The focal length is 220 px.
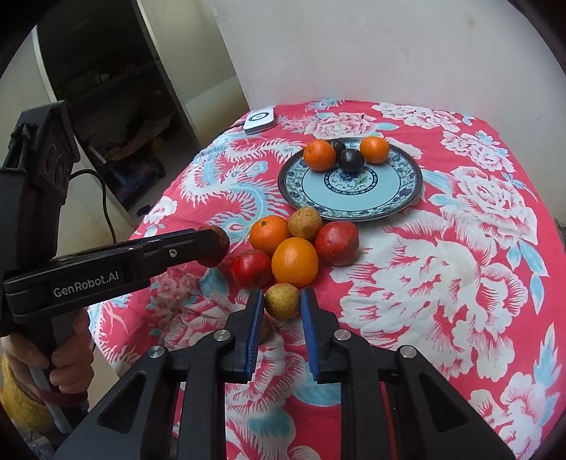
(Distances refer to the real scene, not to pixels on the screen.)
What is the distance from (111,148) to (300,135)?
2.95 m

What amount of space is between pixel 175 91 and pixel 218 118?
42.5 centimetres

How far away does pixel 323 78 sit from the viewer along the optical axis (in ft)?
1.15

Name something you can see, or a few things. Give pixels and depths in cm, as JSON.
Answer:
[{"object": "small yellow-brown fruit", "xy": [282, 301], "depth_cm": 12.2}]

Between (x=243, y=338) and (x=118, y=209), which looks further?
(x=118, y=209)

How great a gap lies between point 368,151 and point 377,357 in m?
0.20

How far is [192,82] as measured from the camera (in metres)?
1.12

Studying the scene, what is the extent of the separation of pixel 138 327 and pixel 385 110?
19.30 inches

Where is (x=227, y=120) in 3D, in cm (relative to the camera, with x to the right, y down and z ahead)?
(-44.2, -91.5, 148.4)

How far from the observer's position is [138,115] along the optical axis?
2239mm

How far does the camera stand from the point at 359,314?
12.9 centimetres

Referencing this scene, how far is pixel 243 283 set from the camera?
0.481 ft

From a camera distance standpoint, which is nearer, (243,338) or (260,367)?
(243,338)

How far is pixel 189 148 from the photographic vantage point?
1.82m

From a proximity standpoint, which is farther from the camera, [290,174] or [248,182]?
[248,182]

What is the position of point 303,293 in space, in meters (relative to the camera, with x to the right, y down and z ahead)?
(0.010, 0.030, 0.114)

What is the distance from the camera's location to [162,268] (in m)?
0.11

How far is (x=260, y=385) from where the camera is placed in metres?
0.11
